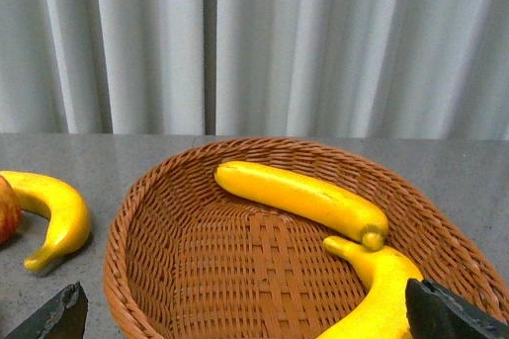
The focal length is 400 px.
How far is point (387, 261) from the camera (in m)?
0.303
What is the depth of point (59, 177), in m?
0.516
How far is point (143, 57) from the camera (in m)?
0.613
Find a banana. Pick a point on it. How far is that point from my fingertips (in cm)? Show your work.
Where the fingertips would meet: at (232, 293), depth ≈ 10.0 cm
Banana: at (316, 200), depth ≈ 37.3 cm
Forward = object depth − fingertip depth = 37.3 − 10.0 = 27.3 cm
Right of the fingertips ≈ 10.1 cm
Down from the fingertips ≈ -2.7 cm
Straight-line distance = √(forward² + right² + down²) = √(27.3² + 10.1² + (-2.7)²) = 29.2 cm
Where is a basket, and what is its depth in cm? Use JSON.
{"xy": [222, 282], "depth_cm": 32.5}
